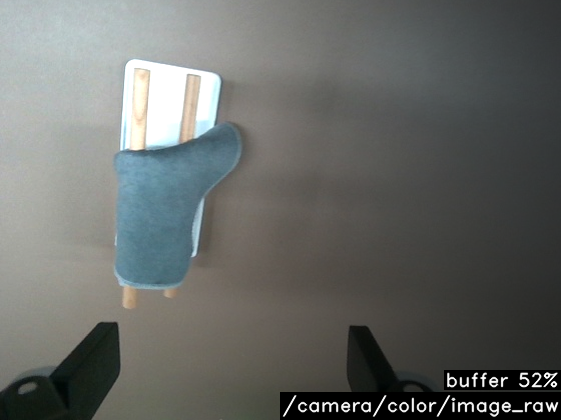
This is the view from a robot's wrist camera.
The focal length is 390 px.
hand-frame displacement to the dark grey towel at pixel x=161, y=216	left by 85 millimeters; up by 28 millimeters; forward by 214 millimeters
